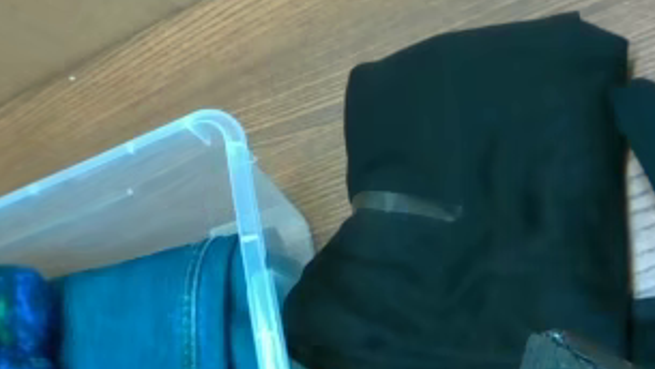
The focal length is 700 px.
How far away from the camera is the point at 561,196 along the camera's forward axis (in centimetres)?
40.8

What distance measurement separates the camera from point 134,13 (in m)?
0.628

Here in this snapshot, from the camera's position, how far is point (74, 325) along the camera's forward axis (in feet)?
1.536

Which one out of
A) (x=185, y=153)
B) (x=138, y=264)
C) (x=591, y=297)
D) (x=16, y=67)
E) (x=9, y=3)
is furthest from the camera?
(x=16, y=67)

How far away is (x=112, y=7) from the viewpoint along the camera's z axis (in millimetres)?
612

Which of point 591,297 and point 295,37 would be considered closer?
point 591,297

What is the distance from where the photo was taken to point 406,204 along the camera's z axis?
1.438ft

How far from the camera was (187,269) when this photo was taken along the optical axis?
449 mm

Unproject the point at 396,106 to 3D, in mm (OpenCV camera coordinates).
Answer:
(43, -52, 466)

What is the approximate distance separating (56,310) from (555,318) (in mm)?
315

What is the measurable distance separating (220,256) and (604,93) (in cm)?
24.5

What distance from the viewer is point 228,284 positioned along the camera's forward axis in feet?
1.436

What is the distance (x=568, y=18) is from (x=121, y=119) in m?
0.374

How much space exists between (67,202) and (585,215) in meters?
0.314

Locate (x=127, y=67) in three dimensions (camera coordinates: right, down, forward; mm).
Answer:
(-190, -111, 637)

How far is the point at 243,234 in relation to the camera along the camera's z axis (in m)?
0.372

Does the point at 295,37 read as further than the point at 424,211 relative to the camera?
Yes

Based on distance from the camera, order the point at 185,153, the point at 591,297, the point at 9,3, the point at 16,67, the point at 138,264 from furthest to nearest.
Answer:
1. the point at 16,67
2. the point at 9,3
3. the point at 138,264
4. the point at 185,153
5. the point at 591,297

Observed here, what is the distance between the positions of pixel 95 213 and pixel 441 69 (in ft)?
0.830

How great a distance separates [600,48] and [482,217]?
12.4 cm

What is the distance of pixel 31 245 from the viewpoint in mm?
503

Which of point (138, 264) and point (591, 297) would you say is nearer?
point (591, 297)

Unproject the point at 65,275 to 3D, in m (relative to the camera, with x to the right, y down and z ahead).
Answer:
(-0.196, 0.070, 0.507)
